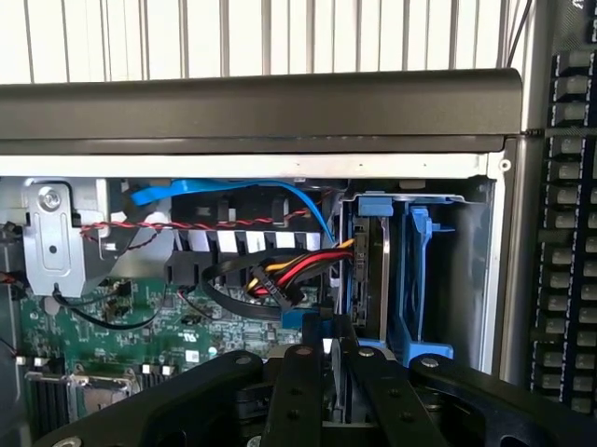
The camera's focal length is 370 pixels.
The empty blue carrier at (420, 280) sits 20.8 centimeters from the camera.
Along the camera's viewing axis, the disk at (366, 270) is 18.8 centimeters out.
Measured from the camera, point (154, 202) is 25.0 centimeters away.
